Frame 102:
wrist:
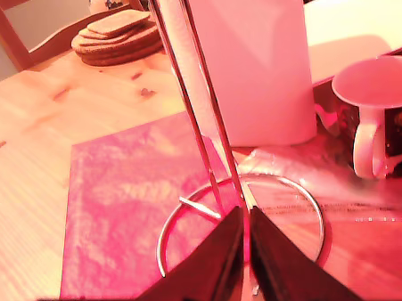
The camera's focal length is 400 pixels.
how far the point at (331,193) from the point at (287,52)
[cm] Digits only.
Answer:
12.8
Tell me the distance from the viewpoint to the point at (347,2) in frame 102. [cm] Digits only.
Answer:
47.2
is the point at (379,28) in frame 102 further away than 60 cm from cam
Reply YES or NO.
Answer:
NO.
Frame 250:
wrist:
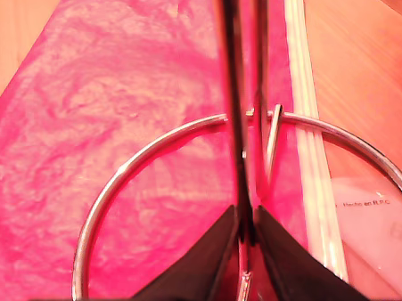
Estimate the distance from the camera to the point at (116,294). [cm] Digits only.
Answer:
15.2
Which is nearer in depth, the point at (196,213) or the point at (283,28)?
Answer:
point at (196,213)
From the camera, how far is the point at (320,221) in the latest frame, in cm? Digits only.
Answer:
16.0
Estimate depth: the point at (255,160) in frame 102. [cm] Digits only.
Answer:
40.4
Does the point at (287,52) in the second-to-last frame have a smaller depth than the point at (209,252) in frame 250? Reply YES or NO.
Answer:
NO.
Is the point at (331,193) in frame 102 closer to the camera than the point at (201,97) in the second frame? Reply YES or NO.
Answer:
NO.
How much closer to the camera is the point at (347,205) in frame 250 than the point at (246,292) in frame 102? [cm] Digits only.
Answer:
12.7
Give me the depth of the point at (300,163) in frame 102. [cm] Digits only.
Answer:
38.2
